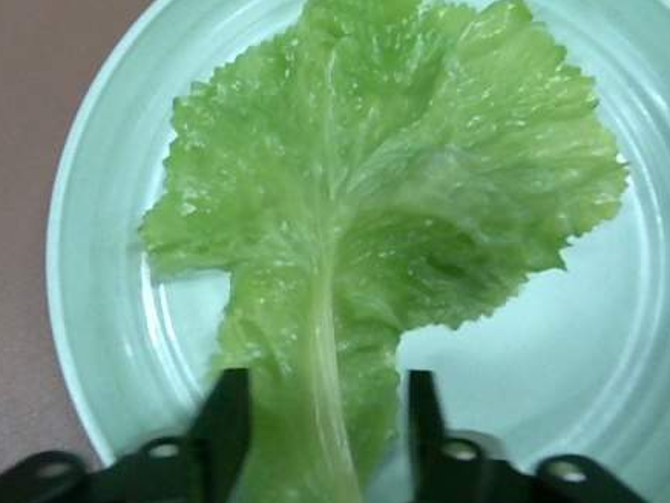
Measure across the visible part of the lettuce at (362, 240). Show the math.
Actual span ≈ 10.7 cm
Endpoints: (172, 106), (474, 319)
Span in pixels = sqrt((474 - 172)^2 + (319 - 106)^2) = 370 px
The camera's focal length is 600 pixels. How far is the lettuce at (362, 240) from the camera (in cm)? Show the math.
Distance from the camera = focal length * actual span / span in pixels = 600 * 10.7 / 370 = 17.4 cm
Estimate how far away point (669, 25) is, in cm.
17.1
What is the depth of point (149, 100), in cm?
17.2
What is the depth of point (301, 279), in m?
0.160
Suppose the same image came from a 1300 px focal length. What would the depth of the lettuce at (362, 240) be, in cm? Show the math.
Distance from the camera = focal length * actual span / span in pixels = 1300 * 10.7 / 370 = 37.6 cm
